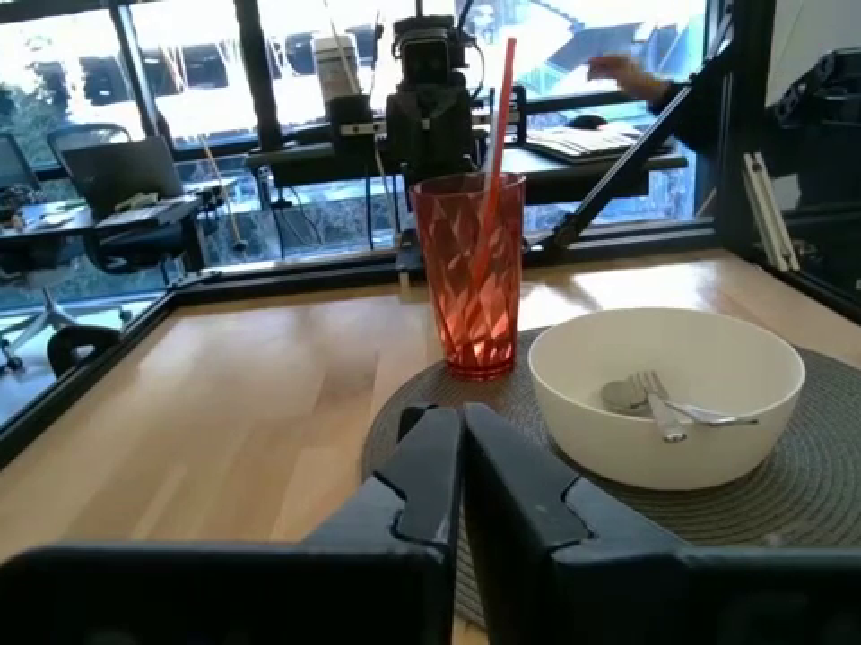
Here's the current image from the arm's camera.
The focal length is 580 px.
> If someone accidentally deleted half the image and the bowl near (730, 369) vanished, which half went, left or right?
[1] left [2] right
2
> Sorting detections by x descending, would the bowl near (730, 369) come before or after an object sitting exactly at the image centre?
[1] before [2] after
1
